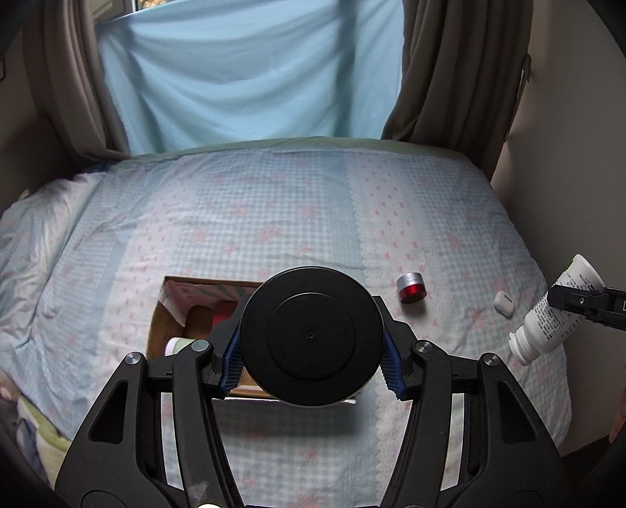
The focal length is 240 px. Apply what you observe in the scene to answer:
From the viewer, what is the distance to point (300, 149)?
0.72m

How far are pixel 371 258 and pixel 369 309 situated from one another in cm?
42.6

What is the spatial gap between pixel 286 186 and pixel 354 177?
186 millimetres

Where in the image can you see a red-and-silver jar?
(411,289)

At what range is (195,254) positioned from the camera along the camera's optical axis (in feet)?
1.63

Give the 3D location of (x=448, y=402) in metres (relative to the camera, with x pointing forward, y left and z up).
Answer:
(0.045, -0.036, -0.043)

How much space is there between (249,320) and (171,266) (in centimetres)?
50.2

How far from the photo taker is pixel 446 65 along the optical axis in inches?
20.16

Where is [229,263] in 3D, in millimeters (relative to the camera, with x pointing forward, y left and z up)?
(483, 174, -49)

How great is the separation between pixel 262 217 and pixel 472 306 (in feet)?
1.68

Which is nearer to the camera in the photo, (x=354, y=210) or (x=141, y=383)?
(x=141, y=383)

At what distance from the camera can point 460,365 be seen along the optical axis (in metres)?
0.06

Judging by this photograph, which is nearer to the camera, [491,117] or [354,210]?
[354,210]

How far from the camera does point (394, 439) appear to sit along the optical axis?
0.889 feet

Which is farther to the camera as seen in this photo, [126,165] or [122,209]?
[126,165]

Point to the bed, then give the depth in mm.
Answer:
[274,203], 584 mm

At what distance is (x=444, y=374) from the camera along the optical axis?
5.8 centimetres

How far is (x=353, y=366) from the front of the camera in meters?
0.07

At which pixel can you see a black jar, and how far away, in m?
(311, 336), 0.070 m

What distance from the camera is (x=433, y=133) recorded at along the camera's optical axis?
2.452 ft
